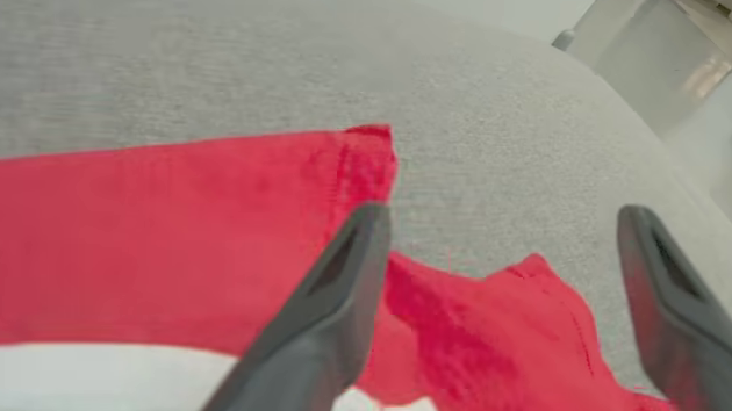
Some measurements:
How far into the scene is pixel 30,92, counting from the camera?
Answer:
21.1 centimeters
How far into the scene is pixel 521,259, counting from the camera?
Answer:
27.8 centimeters
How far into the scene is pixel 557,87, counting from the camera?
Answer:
47.9 centimeters
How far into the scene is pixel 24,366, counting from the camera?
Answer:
10.0 centimeters
